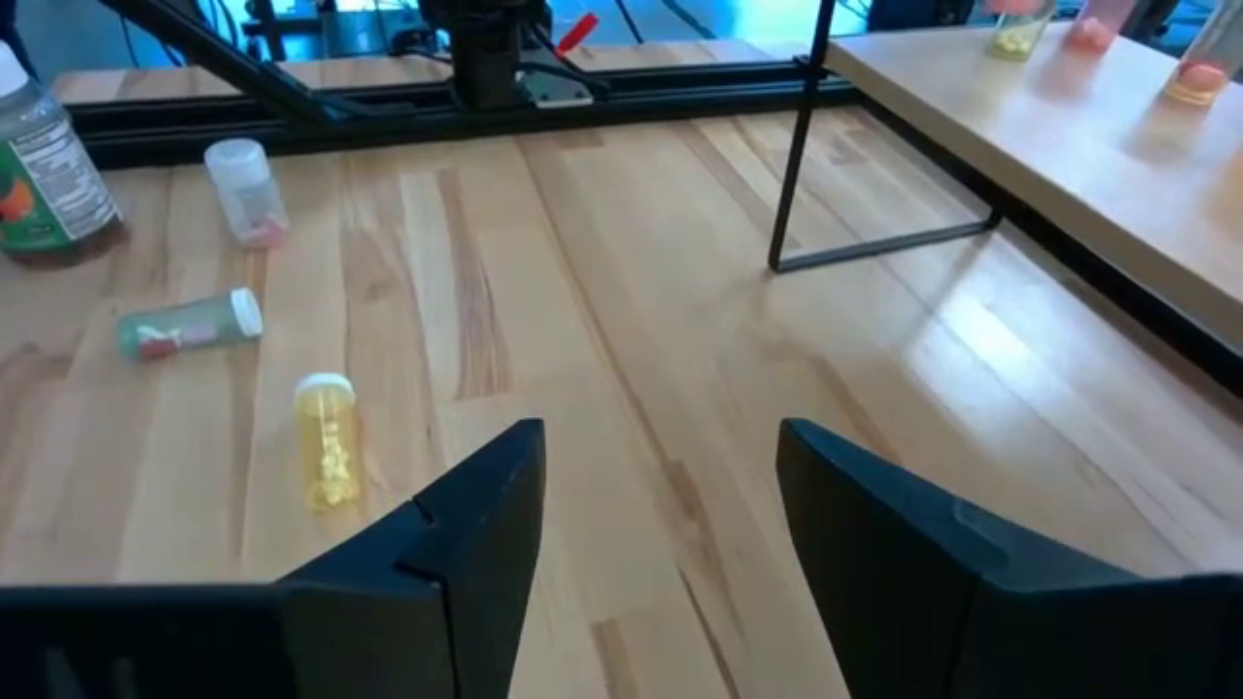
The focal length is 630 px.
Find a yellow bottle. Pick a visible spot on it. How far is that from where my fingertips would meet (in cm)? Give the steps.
Where the fingertips would meet: pixel (678, 449), depth ≈ 10.9 cm
Yellow bottle: pixel (327, 437), depth ≈ 29.6 cm
Ahead = object depth - fingertip depth = 29.6 - 10.9 = 18.7 cm
Right of the fingertips ≈ -14.7 cm
Down from the fingertips ≈ 2.7 cm
Distance = sqrt(ahead^2 + right^2 + down^2) = sqrt(18.7^2 + (-14.7)^2 + 2.7^2) = 23.9 cm
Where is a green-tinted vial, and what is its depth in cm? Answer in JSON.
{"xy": [189, 325], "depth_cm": 33.1}
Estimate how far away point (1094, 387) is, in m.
0.364
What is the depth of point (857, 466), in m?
0.085
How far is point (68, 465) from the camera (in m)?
0.283
